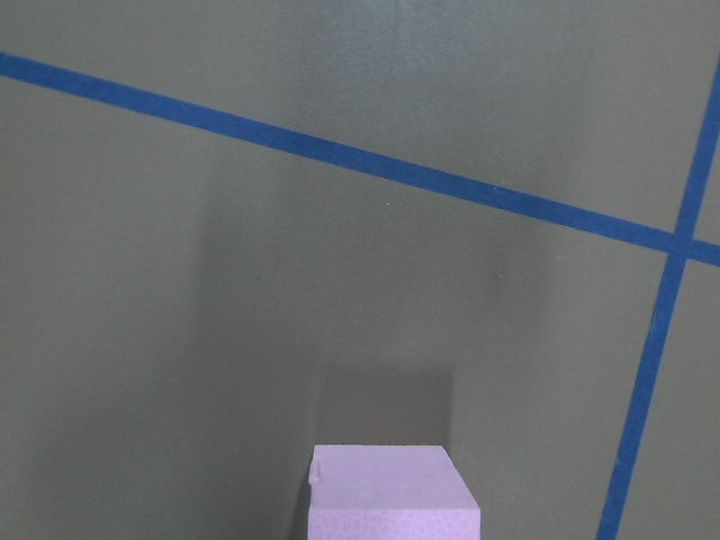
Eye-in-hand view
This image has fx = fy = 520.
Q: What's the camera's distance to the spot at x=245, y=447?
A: 23.9 centimeters
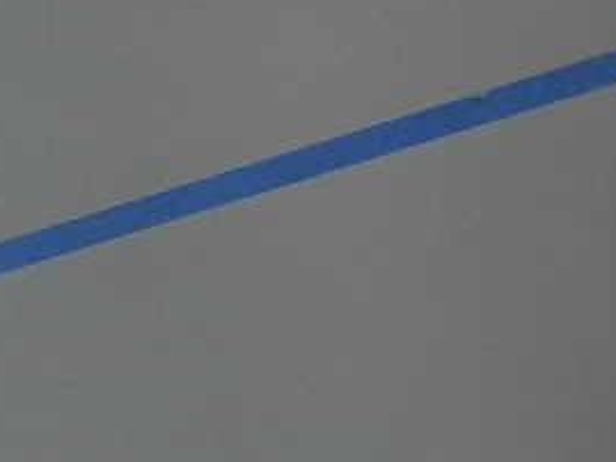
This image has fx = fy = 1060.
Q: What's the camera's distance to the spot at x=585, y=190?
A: 33.1 centimeters
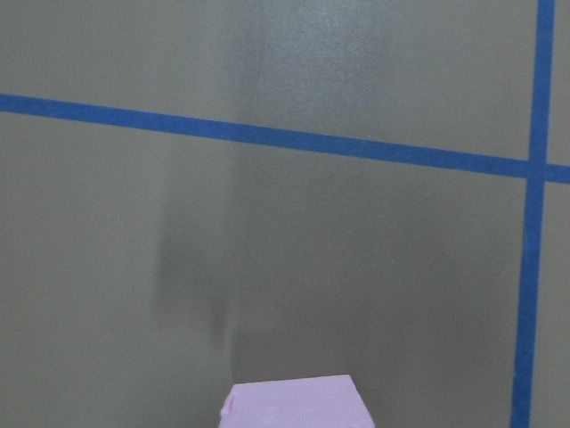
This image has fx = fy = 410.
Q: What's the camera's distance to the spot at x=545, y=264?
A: 22.0 centimeters
